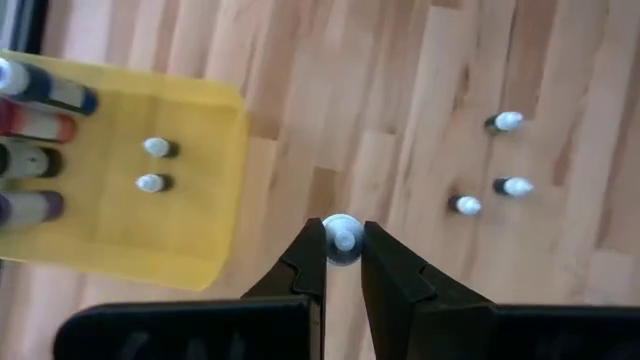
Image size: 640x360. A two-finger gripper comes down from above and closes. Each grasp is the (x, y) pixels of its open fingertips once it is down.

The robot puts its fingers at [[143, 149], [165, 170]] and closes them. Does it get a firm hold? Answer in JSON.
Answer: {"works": false, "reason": "finger_hits_object"}

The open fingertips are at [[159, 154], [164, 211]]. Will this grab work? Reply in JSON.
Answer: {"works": false, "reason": "blocked"}

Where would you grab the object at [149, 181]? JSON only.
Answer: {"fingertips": [[161, 201], [162, 164]]}

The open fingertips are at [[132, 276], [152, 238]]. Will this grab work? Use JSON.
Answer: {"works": false, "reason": "slips"}

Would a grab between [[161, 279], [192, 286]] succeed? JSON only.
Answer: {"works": false, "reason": "too_narrow"}

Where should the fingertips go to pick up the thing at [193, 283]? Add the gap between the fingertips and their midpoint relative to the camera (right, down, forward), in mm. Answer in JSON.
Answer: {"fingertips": [[175, 267], [178, 298]], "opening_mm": 34, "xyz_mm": [-154, 106, 342]}

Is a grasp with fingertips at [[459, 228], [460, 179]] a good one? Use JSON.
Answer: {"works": true}

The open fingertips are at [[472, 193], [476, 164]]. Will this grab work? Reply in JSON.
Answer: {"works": false, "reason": "finger_hits_object"}

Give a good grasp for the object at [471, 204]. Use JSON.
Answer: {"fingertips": [[456, 222], [461, 185]]}

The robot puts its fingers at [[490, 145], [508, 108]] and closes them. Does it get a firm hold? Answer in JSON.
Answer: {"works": true}

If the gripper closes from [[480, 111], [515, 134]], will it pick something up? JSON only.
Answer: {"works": true}

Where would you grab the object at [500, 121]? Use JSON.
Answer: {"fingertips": [[490, 107], [502, 142]]}

